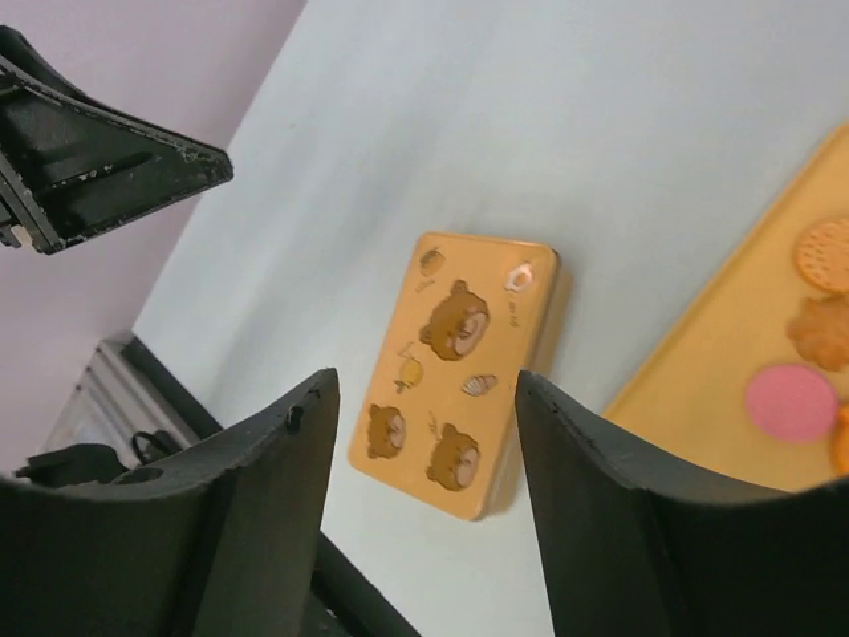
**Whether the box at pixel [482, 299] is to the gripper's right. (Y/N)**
Y

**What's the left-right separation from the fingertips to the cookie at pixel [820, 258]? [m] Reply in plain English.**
Looks like 0.229 m right.

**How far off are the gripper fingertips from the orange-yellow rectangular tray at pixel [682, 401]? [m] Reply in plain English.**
Looks like 0.240 m.

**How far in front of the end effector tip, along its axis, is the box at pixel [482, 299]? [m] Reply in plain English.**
0.157 m more.

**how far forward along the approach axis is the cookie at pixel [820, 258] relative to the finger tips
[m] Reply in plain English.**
That'd be 0.136 m.

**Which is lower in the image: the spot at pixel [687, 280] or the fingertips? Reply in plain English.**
In the image, the fingertips appear lower than the spot at pixel [687, 280].

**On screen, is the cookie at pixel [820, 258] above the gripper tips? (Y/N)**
Y.

